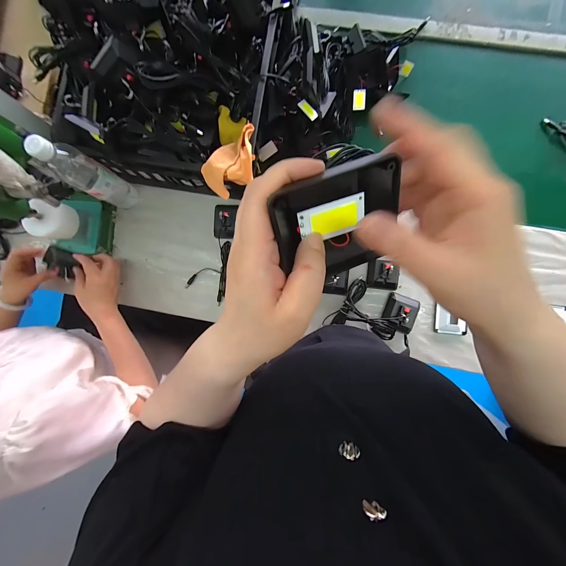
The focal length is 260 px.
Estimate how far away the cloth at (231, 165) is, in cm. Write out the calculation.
Edges: (202, 174), (254, 128)
True size ≈ 12.8 cm
Size in the image = √((254 - 202)² + (174 - 128)²) = 69 px
Depth = focal length × true size / size in the image = 260 × 12.8 / 69 = 48.2 cm
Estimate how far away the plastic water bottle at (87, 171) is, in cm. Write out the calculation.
Edges: (25, 137), (134, 205)
True size ≈ 26.2 cm
Size in the image = √((134 - 25)² + (205 - 137)²) = 128 px
Depth = focal length × true size / size in the image = 260 × 26.2 / 128 = 53.2 cm
